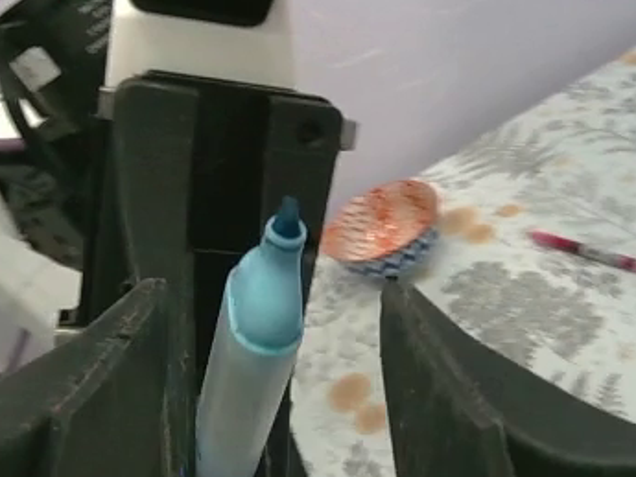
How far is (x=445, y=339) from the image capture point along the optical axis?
0.356 ft

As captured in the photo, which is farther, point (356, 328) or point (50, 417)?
point (356, 328)

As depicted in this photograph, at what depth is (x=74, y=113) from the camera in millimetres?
267

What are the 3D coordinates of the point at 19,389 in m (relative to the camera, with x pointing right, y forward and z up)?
(-0.037, 0.088, -0.019)

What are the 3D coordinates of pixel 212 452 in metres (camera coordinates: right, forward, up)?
(-0.023, 0.157, -0.046)

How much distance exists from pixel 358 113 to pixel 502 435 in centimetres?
77.1

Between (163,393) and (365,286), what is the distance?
583 mm

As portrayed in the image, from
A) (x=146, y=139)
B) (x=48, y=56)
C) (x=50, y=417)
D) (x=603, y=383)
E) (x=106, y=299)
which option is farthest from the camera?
(x=603, y=383)

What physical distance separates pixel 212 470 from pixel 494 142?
27.86 inches

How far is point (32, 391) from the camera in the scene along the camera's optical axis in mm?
87

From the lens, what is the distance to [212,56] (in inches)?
8.53

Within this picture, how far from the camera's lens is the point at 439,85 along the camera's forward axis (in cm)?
83.8

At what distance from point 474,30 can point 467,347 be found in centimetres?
77.4

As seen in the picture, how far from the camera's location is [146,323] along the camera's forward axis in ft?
0.386

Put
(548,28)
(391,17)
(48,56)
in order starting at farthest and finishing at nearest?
(548,28)
(391,17)
(48,56)

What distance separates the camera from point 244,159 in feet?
0.695

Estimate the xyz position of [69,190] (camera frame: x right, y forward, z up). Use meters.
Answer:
(-0.110, 0.313, 0.021)

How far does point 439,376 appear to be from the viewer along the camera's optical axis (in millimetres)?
95

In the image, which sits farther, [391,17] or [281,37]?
[391,17]

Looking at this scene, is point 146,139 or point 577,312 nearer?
point 146,139

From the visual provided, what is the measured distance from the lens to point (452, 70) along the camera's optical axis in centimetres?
83.5

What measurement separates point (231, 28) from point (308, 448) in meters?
0.426

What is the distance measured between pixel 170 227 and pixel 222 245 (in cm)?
2.6
